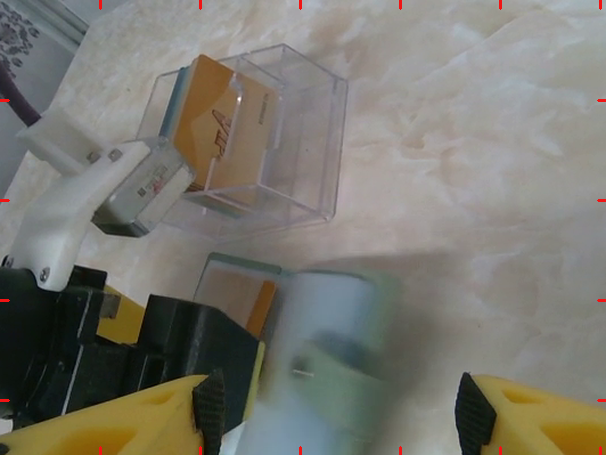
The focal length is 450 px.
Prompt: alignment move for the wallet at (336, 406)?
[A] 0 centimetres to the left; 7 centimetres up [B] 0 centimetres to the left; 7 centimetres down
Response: [B]

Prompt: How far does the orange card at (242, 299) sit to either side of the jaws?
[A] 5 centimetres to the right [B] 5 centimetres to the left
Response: [B]

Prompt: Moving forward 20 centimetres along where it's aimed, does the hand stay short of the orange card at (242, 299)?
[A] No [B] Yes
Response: [A]

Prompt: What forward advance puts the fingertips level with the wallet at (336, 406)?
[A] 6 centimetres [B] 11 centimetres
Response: [A]

